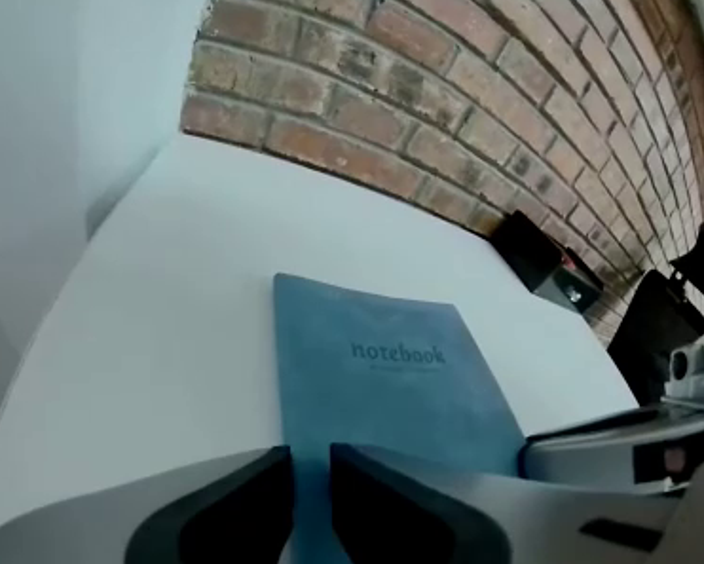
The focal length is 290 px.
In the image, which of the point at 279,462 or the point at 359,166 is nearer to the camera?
the point at 279,462

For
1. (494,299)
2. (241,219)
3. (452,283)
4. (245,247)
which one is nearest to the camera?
(245,247)

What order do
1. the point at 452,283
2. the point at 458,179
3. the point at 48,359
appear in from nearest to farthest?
the point at 48,359, the point at 452,283, the point at 458,179

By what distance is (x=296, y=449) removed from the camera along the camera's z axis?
0.112 m

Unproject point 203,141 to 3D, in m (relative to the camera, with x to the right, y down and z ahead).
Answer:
(-0.175, -0.176, 0.305)

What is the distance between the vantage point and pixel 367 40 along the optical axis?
0.292 meters

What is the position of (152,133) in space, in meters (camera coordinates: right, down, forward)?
(-0.193, -0.154, 0.230)

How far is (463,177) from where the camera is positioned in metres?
0.451

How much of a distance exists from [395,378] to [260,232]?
14.6cm

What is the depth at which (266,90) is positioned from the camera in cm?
30.2

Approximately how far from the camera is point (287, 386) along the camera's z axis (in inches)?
5.07

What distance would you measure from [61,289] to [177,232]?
8.4 cm

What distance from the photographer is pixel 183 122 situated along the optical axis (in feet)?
0.968

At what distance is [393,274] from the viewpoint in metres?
0.264

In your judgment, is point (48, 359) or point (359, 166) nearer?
point (48, 359)

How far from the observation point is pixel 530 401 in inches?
8.96

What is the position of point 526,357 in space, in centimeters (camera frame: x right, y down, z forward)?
(18.6, 7.7, 28.1)

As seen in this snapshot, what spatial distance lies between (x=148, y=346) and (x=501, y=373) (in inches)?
10.32

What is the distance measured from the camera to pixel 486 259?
0.453m

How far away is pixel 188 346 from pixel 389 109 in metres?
0.373

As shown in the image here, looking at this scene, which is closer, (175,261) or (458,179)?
(175,261)

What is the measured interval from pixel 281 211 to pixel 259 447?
8.01 inches

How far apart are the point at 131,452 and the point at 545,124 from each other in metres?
0.615
